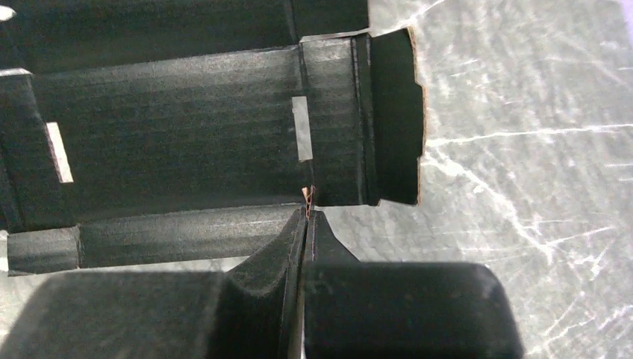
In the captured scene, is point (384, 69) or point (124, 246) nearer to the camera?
point (384, 69)

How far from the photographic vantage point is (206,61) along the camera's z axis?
14.5 cm

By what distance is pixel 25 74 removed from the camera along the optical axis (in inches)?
6.15

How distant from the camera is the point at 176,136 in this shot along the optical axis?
0.157 metres

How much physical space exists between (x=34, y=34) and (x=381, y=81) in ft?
0.525

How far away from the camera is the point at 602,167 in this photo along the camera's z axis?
1.168 ft

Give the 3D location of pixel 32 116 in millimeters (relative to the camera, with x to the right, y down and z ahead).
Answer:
(-147, -31, 162)

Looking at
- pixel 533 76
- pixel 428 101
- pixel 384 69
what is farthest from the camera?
pixel 533 76

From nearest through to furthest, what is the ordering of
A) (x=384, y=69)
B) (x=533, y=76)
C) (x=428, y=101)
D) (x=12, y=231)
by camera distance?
(x=384, y=69)
(x=12, y=231)
(x=428, y=101)
(x=533, y=76)

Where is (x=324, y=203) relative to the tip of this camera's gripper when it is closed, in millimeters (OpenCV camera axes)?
(7, -6, 11)

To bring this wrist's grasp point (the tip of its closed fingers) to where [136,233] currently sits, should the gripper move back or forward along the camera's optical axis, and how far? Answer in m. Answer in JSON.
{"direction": "forward", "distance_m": 0.025}

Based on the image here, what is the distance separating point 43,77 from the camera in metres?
0.156

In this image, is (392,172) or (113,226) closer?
(392,172)

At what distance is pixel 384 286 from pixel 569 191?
405mm

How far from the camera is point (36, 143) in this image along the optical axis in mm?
166

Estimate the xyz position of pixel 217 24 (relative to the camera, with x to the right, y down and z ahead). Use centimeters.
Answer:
(-4.5, -6.6, 13.8)

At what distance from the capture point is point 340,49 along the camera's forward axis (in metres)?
0.137

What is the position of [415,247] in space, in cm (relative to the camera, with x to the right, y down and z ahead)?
(8.6, 6.4, 29.9)

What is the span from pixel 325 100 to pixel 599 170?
1.218 ft

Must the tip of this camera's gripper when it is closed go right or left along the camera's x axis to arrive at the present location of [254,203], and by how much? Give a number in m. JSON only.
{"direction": "left", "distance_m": 0.029}

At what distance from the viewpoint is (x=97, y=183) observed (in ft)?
0.558

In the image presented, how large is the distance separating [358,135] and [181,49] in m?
0.088

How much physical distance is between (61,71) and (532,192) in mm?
392

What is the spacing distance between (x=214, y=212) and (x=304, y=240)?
79 millimetres

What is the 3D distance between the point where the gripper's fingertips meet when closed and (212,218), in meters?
0.055

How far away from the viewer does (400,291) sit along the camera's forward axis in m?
0.032

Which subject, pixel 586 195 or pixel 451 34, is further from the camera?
pixel 586 195
